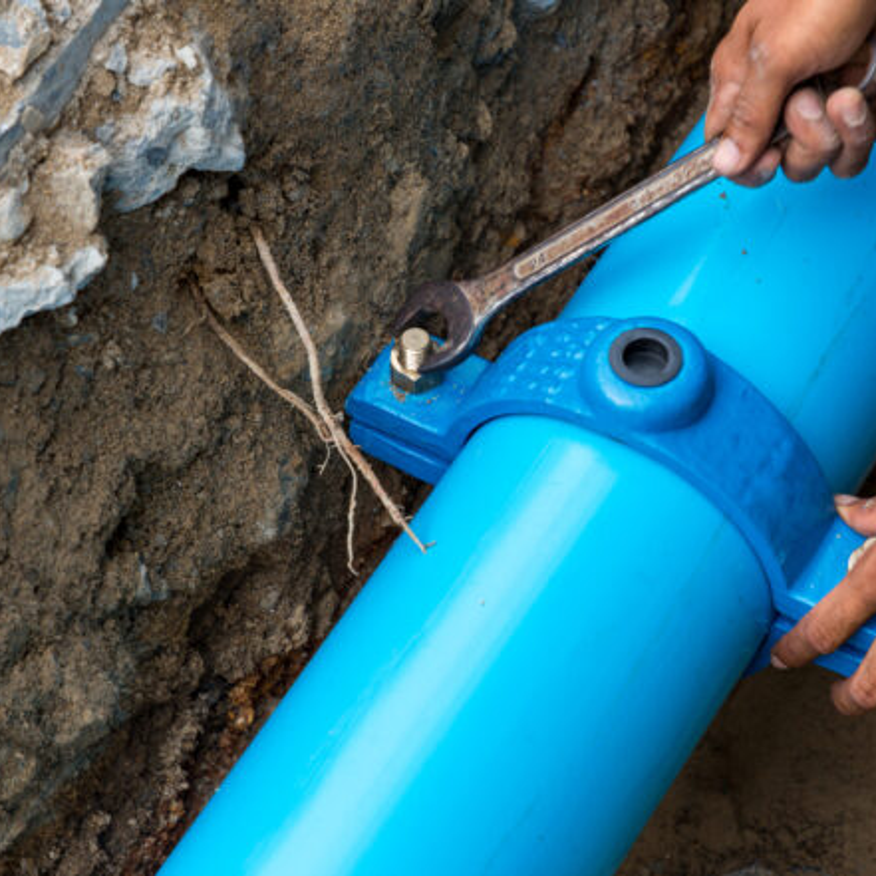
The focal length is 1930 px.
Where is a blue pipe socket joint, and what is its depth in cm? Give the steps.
Pixel: (646, 420)
Edges: (388, 348), (861, 539)
Size in pixels = √((861 - 388)² + (539 - 348)²) = 510 px
Actual size ≈ 23.3 cm
Distance from the camera = focal length · actual size / size in pixels = 1930 · 23.3 / 510 = 88.2 cm
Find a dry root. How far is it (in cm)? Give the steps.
Pixel: (320, 402)
Edges: (253, 227), (420, 549)
Size in pixels = √((420 - 253)² + (549 - 227)²) = 363 px
Actual size ≈ 17.9 cm
Distance from the camera = focal length · actual size / size in pixels = 1930 · 17.9 / 363 = 95.2 cm
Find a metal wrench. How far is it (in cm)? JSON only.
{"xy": [583, 239], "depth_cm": 91.1}
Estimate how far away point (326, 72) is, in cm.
95.2
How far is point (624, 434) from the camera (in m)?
0.861
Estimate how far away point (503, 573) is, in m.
0.856
